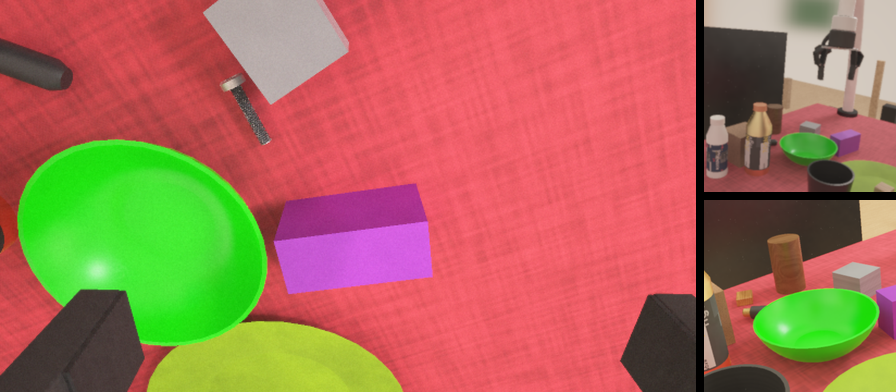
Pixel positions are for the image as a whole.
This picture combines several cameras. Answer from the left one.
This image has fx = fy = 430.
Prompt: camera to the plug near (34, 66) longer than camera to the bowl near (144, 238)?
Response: no

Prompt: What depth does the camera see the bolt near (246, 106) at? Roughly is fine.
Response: The depth is 261 mm.

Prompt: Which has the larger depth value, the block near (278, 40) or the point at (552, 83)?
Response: The point at (552, 83) sits farther back.

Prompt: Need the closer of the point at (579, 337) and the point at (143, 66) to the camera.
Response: The closer one is the point at (143, 66).

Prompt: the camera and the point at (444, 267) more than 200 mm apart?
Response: yes

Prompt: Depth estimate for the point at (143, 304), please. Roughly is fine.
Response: 315 mm.

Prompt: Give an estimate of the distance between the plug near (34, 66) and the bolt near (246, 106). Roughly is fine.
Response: My estimate is 120 mm.

